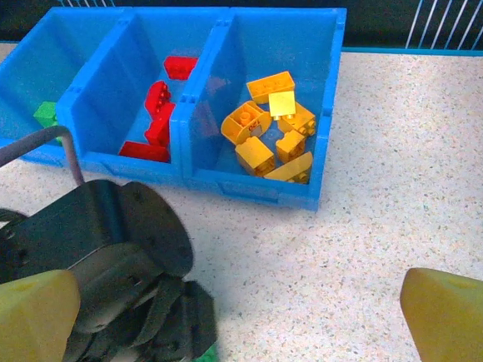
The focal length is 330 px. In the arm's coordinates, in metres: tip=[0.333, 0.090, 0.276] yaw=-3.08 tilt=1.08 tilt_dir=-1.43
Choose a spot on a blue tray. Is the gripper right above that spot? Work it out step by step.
Blue tray: pixel (91, 60)
Spot straight below the gripper: (279, 360)
Gap right in the picture: about -0.212 m
Gap up in the picture: about 0.333 m
Picture right, in the arm's axes = (cos(yaw), sin(yaw)) = (cos(-3.08), sin(-3.08)) = (-0.998, -0.062)
Picture up, in the arm's axes = (-sin(yaw), cos(yaw)) = (0.062, -0.998)
Move = gap right * picture right + gap up * picture up = -0.212 * (-0.998, -0.062) + 0.333 * (0.062, -0.998) = (0.232, -0.319) m
Target = tip + move = (0.333, 0.090) + (0.232, -0.319) = (0.565, -0.229) m
Distance to move = sqrt(0.232^2 + (-0.319)^2) = 0.394 m
Lined up (within 0.02 m)? 0.394 >= 0.02, so no
